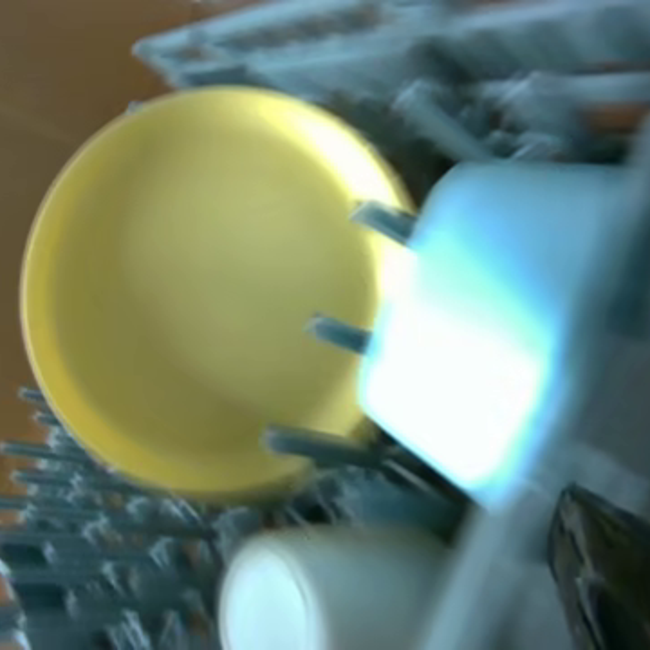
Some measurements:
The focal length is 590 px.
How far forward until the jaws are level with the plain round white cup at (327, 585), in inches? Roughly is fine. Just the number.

3

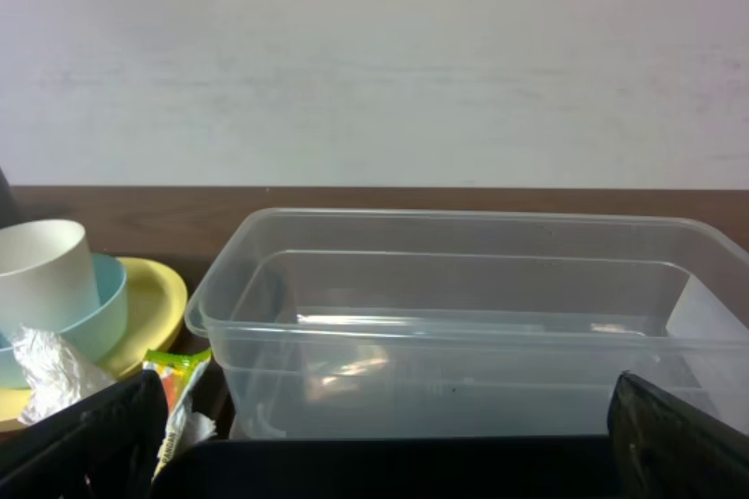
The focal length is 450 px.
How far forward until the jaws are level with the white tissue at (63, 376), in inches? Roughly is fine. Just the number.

5

